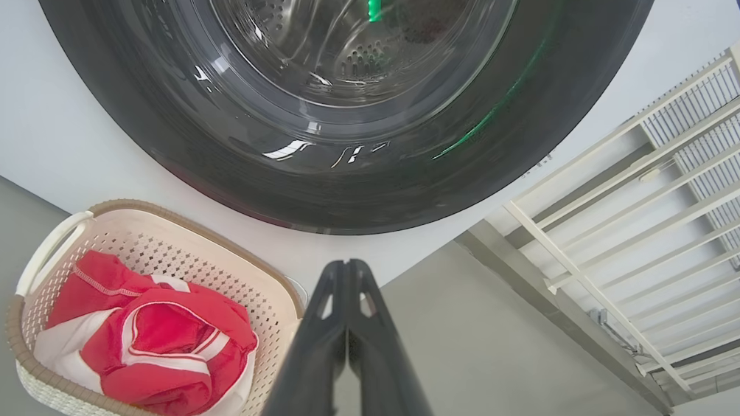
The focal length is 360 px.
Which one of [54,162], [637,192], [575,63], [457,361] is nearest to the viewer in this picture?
[575,63]

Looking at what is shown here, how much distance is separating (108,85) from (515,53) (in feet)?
1.125

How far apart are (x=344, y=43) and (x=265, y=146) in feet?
0.406

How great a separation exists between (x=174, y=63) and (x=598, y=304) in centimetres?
186.7

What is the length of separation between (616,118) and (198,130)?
15.39 inches

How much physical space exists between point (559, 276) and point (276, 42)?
1602mm

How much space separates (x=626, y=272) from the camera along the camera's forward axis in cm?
146.8

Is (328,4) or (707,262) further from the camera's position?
(707,262)

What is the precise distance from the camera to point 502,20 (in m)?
0.286

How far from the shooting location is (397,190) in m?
0.355

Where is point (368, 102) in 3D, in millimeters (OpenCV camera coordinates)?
(-2, -104, 355)

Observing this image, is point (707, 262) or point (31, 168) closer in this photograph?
point (31, 168)

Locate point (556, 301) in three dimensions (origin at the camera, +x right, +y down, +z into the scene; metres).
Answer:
(0.774, 0.390, 1.530)

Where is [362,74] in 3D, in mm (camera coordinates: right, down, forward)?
(-7, -130, 349)

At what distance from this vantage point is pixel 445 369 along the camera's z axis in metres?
0.828

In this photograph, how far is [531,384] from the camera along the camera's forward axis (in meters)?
1.075

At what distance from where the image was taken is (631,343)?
169.5cm

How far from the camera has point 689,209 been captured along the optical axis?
123.6cm

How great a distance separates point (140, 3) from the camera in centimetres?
27.0

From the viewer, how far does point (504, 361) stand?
105.6 centimetres

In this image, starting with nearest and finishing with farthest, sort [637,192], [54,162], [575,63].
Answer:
[575,63] → [54,162] → [637,192]

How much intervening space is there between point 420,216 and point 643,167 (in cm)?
116.5
